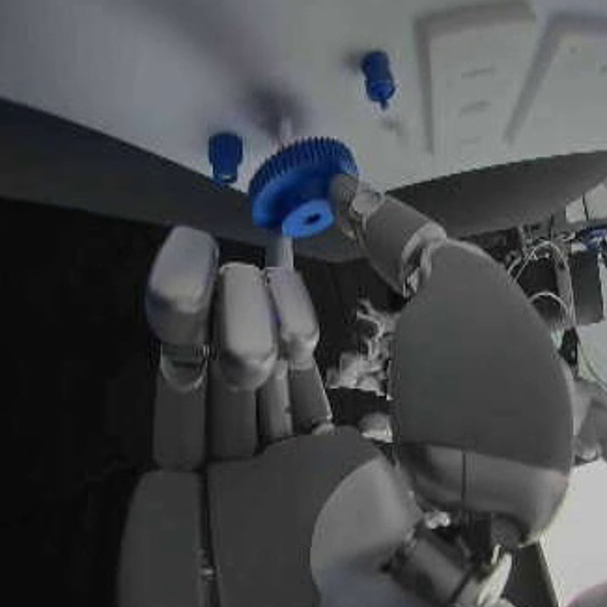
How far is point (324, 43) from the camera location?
0.275 feet

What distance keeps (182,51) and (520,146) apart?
0.244m

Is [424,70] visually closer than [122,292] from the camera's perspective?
Yes

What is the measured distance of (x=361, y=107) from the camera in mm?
124

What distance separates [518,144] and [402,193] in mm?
136

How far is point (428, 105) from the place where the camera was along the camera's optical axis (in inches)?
4.51

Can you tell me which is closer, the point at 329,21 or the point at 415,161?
the point at 329,21

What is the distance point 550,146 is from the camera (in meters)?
0.133

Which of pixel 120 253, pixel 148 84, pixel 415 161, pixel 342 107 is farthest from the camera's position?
pixel 120 253

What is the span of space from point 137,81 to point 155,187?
0.116 metres

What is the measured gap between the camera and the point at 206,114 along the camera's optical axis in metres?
0.117

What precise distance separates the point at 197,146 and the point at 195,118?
0.083 feet

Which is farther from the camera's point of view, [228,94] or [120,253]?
[120,253]

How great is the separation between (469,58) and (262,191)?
113mm

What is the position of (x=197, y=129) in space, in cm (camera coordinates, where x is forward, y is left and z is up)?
(12.7, 6.5, 8.0)

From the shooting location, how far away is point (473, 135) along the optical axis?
13.7cm

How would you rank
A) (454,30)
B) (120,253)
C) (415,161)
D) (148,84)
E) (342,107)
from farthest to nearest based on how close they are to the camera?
(120,253)
(415,161)
(342,107)
(148,84)
(454,30)

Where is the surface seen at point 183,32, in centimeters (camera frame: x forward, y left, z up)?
(6.9, 4.9, 8.2)

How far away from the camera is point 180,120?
4.60 inches

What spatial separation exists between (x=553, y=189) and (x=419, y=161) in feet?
0.877

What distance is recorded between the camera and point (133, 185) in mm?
177

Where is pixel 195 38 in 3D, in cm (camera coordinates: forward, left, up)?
(7.3, 4.6, 8.2)

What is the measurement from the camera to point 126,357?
1.502 ft
